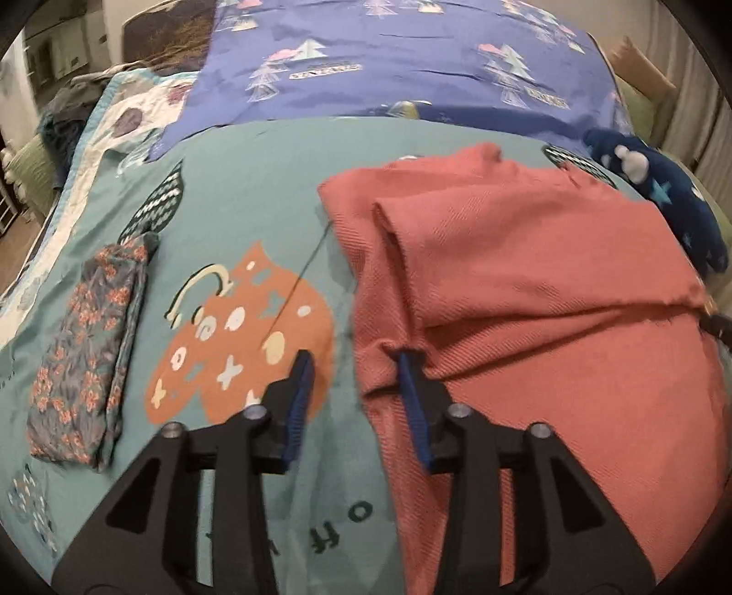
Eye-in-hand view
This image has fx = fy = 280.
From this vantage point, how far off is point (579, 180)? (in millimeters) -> 216
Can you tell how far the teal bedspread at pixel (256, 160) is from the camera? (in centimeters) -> 27.7
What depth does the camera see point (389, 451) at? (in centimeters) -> 9.3
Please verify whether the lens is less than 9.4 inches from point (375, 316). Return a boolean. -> True
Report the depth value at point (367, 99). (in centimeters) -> 44.4
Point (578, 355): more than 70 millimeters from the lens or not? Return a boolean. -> True
